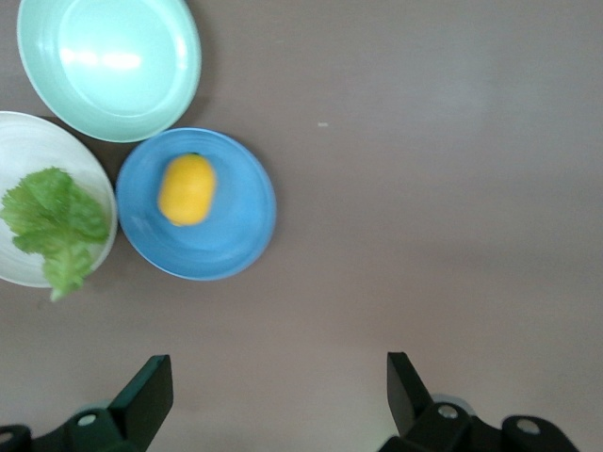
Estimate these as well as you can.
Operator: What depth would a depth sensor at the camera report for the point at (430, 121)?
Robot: 44.5 cm
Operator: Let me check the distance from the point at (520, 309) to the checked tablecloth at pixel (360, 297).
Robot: no checked tablecloth in this image
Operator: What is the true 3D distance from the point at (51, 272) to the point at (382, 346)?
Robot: 45.3 cm
